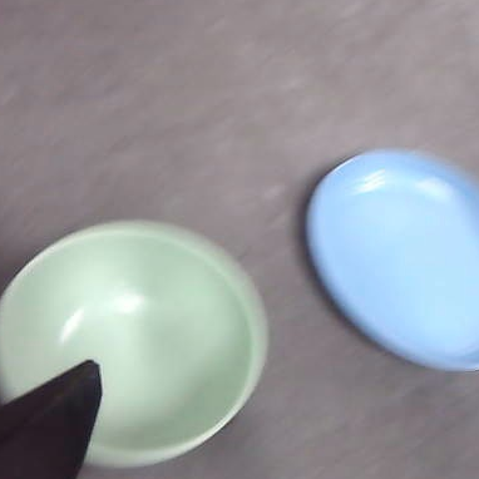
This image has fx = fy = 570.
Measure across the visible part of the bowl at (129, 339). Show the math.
Physical size ~ 13.8 cm
Edges: (27, 264), (236, 414)
Size in the image = sqrt((236 - 27)**2 + (414 - 264)**2) = 257 px
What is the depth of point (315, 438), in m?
0.366
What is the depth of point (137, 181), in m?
0.427
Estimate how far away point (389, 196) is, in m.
0.504
